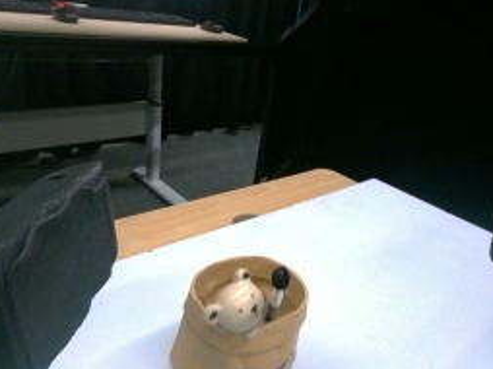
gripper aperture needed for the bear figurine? 2.8 cm.
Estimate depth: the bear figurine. 22.1 cm.
